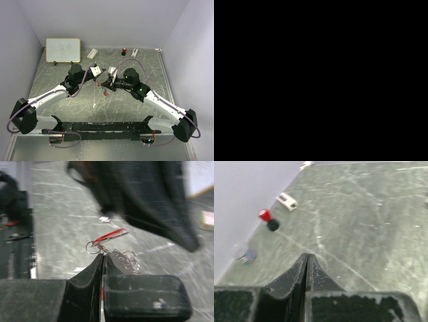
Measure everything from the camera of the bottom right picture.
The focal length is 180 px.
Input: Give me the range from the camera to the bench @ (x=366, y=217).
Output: Maybe 501mm.
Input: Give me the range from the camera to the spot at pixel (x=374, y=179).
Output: Maybe 581mm.
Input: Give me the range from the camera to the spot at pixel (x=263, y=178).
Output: Maybe 646mm.
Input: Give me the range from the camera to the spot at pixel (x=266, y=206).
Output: Maybe 686mm.
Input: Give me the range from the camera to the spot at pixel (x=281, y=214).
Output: Maybe 645mm.
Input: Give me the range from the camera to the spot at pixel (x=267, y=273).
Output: Maybe 510mm.
